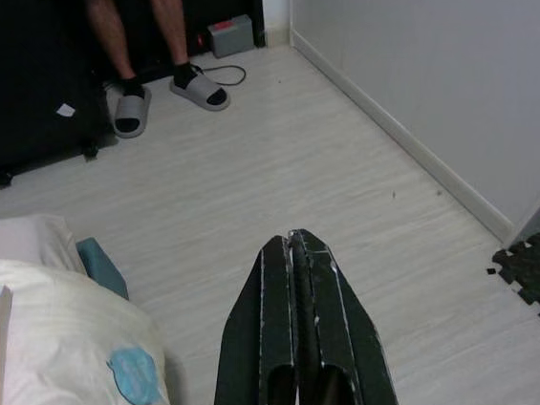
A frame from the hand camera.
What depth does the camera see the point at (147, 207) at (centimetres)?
106.1 centimeters
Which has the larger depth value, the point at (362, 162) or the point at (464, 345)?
the point at (362, 162)
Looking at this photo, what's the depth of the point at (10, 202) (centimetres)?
110.9 centimeters
